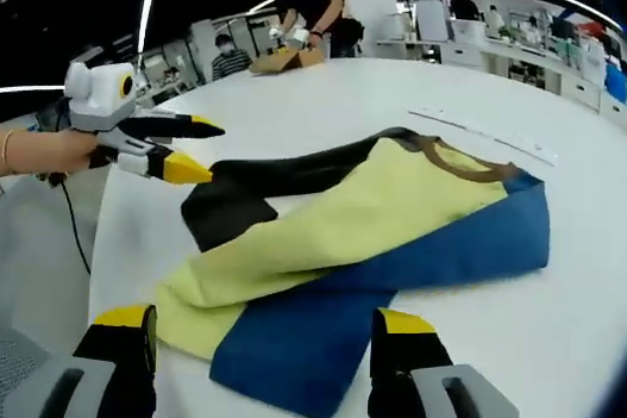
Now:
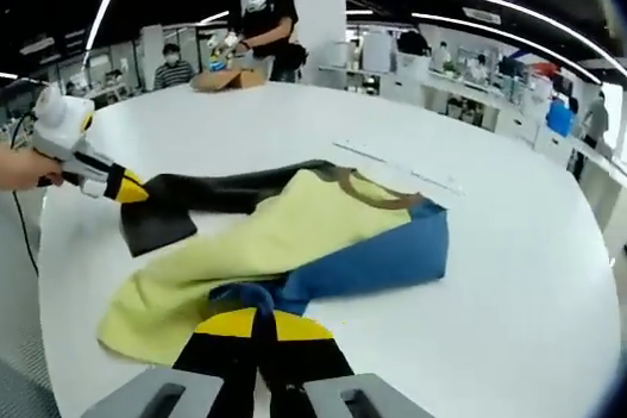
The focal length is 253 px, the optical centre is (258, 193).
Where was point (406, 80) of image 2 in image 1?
[466, 47]
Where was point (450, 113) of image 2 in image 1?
[515, 80]
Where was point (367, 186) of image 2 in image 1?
[454, 156]
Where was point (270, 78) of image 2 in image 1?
[330, 55]
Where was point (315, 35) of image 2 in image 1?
[368, 9]
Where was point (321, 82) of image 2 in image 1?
[383, 55]
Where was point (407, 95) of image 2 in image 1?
[470, 63]
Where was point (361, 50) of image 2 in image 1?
[415, 20]
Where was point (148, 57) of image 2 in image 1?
[202, 51]
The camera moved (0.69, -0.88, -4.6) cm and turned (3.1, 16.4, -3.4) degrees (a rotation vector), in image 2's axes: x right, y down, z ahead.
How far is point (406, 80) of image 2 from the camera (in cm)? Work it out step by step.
In image 1: (466, 47)
Lens distortion: too large to triangulate
Depth ~ 182.9 cm
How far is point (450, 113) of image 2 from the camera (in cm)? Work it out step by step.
In image 1: (515, 80)
Lens distortion: too large to triangulate
Depth ~ 326.1 cm
